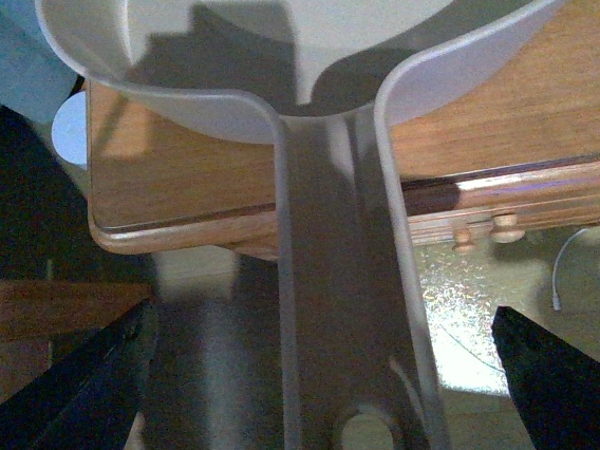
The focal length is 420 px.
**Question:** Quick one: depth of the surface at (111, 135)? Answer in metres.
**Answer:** 0.193m

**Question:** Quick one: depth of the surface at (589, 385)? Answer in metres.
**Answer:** 0.075m

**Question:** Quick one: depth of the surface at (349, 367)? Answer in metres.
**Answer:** 0.092m

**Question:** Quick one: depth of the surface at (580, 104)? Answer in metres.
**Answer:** 0.166m

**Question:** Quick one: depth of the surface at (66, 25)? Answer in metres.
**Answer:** 0.159m

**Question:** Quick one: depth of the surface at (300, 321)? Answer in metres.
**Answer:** 0.085m

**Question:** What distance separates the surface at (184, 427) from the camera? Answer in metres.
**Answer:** 0.663m

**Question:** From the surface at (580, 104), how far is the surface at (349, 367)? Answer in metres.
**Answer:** 0.146m

